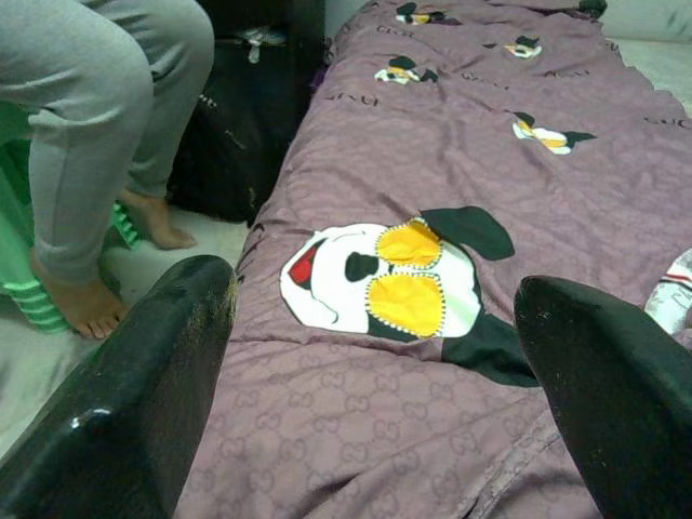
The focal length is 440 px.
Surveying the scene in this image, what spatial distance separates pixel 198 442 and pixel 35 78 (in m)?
0.652

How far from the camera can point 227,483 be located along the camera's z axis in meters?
0.248

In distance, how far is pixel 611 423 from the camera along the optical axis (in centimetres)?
6.8

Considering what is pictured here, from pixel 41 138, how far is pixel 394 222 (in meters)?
0.488

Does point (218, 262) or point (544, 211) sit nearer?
point (218, 262)

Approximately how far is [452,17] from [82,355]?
1.174 meters

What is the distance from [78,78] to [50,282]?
0.401 meters

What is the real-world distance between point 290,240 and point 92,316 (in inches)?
23.82

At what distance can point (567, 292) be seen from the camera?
0.085 m

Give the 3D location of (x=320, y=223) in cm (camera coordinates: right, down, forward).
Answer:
(-2.8, -3.7, 47.2)

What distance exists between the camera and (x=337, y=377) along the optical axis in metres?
0.296

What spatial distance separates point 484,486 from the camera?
224 mm

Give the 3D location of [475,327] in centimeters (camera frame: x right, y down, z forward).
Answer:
(10.1, 5.5, 34.6)

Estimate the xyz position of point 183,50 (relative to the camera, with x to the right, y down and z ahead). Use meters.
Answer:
(-0.285, -0.362, 0.769)

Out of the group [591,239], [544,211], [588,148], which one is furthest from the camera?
[588,148]

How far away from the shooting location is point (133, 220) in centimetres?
104.0

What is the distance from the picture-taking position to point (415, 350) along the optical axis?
0.325m

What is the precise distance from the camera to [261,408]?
0.914 feet

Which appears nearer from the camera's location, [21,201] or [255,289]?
[255,289]

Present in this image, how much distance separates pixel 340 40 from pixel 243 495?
1160 mm

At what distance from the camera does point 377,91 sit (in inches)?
30.85

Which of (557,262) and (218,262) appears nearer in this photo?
(218,262)

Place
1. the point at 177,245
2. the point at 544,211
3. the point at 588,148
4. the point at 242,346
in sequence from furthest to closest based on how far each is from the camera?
the point at 177,245, the point at 588,148, the point at 544,211, the point at 242,346
